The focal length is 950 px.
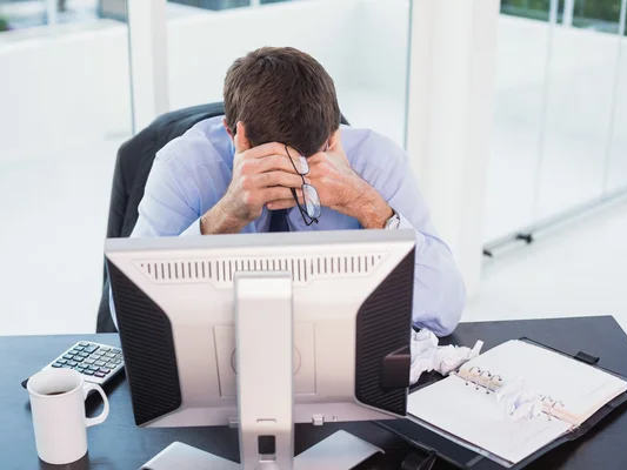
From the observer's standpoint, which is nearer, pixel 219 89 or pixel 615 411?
pixel 615 411

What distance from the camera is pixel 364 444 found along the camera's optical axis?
1.45 m

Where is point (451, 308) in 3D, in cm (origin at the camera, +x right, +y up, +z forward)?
(26, -14, 178)

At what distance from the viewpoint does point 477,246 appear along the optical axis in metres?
3.66

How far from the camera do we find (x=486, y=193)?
3.81m

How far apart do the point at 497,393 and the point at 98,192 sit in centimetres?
215

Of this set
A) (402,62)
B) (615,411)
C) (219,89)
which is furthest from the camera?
(402,62)

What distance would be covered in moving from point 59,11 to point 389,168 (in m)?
1.40

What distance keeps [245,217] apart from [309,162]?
155 millimetres

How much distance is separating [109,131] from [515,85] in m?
1.66

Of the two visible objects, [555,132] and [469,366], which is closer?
[469,366]

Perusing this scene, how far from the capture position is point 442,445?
1.43 m

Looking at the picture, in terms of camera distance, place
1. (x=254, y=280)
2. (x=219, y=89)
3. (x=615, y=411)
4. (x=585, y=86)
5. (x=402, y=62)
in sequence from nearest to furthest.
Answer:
1. (x=254, y=280)
2. (x=615, y=411)
3. (x=219, y=89)
4. (x=402, y=62)
5. (x=585, y=86)

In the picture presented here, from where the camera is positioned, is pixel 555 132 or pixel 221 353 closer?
pixel 221 353

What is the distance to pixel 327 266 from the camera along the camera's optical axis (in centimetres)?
128

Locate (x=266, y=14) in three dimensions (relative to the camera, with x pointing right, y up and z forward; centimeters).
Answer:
(-15, 71, 309)

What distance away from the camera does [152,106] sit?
2809 millimetres

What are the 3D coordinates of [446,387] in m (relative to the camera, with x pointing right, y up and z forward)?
(0.22, -0.25, 1.58)

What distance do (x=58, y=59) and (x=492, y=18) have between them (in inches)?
58.2

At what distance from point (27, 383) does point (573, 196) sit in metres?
3.39

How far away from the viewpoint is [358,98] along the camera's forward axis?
354 cm

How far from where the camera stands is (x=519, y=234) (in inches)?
164

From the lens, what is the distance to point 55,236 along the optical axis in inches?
136
